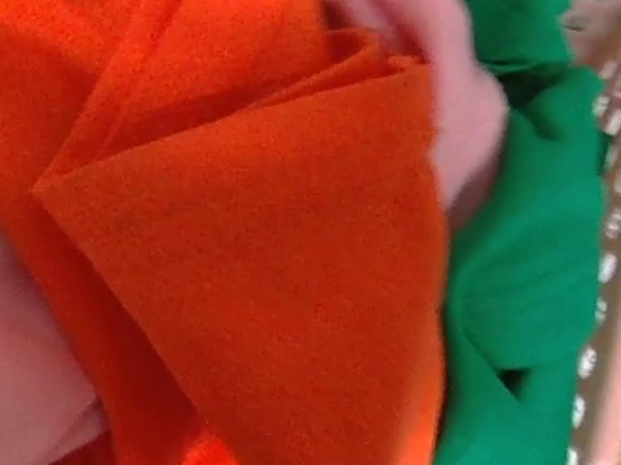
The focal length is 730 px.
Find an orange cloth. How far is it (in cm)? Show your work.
Position in the image: (126, 57)
Endpoints: (45, 291), (430, 137)
Size in pixels = sqrt((430 - 45)^2 + (291 - 137)^2) = 415 px
Physical size ≈ 6.9 cm
Distance from the camera = focal length * physical size / size in pixels = 730 * 6.9 / 415 = 12.1 cm
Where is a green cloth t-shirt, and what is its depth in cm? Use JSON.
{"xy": [518, 317], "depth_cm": 17.3}
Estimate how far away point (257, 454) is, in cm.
11.5
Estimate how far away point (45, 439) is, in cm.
11.4
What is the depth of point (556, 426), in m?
0.183
